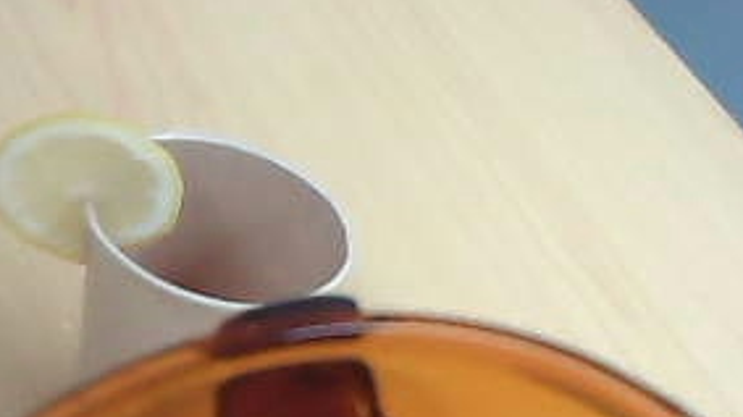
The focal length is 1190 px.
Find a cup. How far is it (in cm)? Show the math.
Location: (255, 239)
Edge pixels: (87, 271), (318, 186)
Size in the image = sqrt((318 - 87)^2 + (271 - 186)^2) = 246 px
True size: about 7.6 cm
Depth = focal length * true size / size in the image = 1190 * 7.6 / 246 = 36.8 cm
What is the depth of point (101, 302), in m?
0.332
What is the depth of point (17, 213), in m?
0.320
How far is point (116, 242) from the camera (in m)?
0.328
